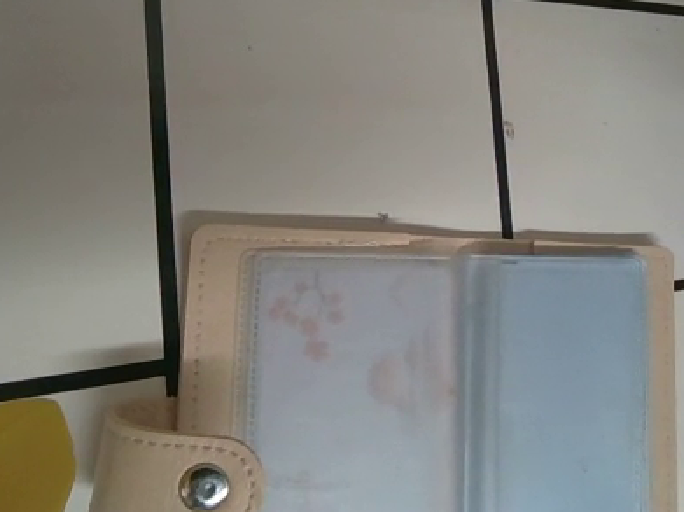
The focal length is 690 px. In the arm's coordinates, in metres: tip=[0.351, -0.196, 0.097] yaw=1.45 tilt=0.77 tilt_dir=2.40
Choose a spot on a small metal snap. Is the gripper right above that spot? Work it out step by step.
Small metal snap: pixel (203, 488)
Going straight down, the gripper lands at: (242, 367)
Gap right in the image ≈ -0.009 m
Gap up in the image ≈ -0.024 m
Image right, in the arm's axes = (cos(yaw), sin(yaw)) = (cos(1.45), sin(1.45)) = (0.121, 0.993)
Image up, in the arm's axes = (-sin(yaw), cos(yaw)) = (-0.993, 0.121)
Move = gap right × image right + gap up × image up = -0.009 × (0.121, 0.993) + (-0.024) × (-0.993, 0.121) = (0.023, -0.012) m
Goal = tip + move = (0.351, -0.196) + (0.023, -0.012) = (0.374, -0.208) m
Distance to move = √(0.023² + (-0.012)²) = 0.026 m
Lined up (within 0.02 m)? 0.026 ≥ 0.02, so no
